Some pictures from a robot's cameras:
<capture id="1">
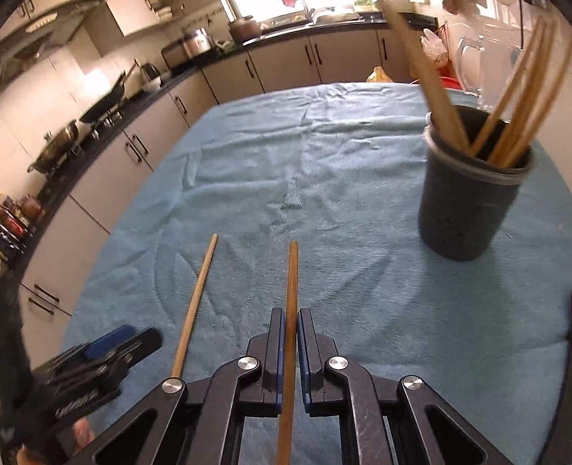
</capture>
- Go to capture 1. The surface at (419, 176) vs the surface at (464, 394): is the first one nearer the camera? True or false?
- False
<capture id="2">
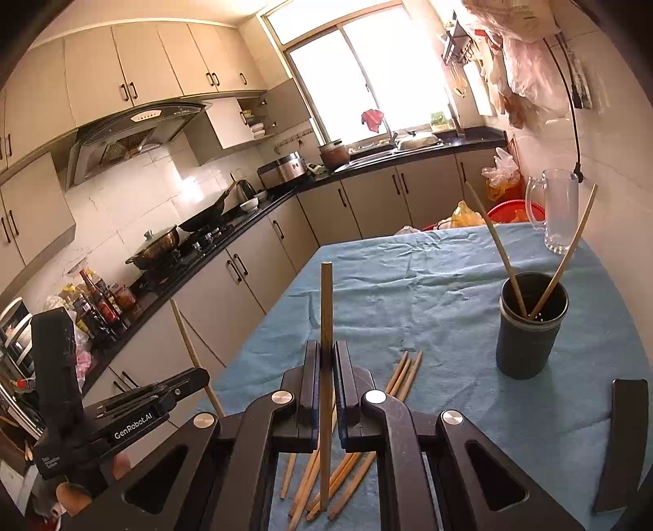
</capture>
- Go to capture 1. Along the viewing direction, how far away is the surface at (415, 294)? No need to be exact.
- Around 0.16 m
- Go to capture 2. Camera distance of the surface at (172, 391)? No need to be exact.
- Around 0.16 m
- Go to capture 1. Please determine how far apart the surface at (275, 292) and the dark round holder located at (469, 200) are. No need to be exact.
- Around 0.16 m
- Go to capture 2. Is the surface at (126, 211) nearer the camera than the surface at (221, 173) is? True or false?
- True
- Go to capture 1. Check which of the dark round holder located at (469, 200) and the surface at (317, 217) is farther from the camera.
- The surface at (317, 217)
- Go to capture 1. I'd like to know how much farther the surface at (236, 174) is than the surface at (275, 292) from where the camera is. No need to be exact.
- Around 0.12 m
